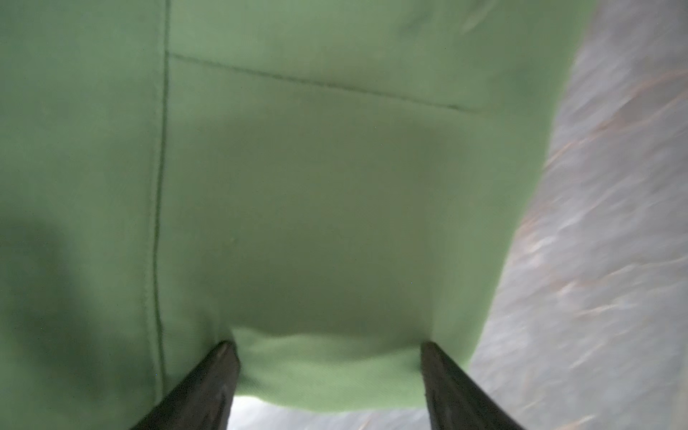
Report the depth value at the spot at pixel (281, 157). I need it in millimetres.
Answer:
Its depth is about 85 mm.
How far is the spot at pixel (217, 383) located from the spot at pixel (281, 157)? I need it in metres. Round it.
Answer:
I get 0.07 m.
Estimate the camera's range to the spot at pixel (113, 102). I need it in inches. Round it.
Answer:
Roughly 3 in.
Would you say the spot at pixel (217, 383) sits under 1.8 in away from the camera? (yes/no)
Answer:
no
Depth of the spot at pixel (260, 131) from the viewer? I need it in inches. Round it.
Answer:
It's 3 in away.
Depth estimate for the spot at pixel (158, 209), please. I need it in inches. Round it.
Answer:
That's 3 in.
